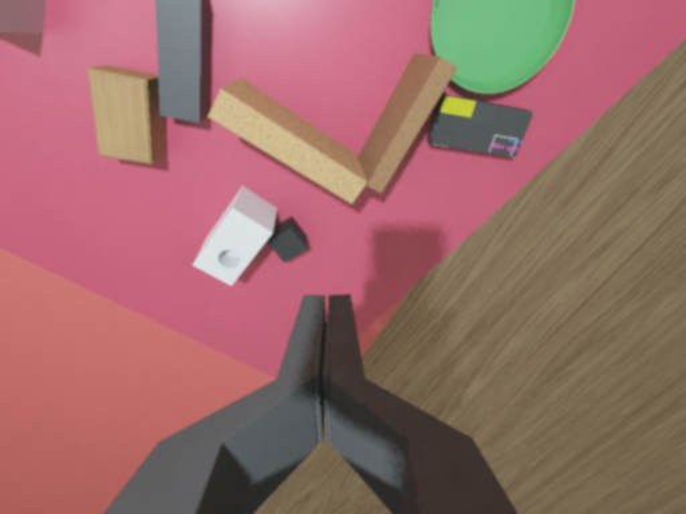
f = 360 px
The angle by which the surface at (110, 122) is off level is 0 degrees.
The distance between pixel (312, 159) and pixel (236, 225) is 8.5 cm.
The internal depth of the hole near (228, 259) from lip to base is 1.7 cm.
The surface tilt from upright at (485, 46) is 90 degrees.
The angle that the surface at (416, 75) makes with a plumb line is 0 degrees.
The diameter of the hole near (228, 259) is 1.7 cm.
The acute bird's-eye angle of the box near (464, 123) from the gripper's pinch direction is 11 degrees.
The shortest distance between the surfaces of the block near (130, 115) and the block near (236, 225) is 6.1 cm.
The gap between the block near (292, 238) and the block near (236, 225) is 0.6 cm.
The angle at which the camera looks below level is 59 degrees.
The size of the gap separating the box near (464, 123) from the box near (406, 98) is 2.0 cm.
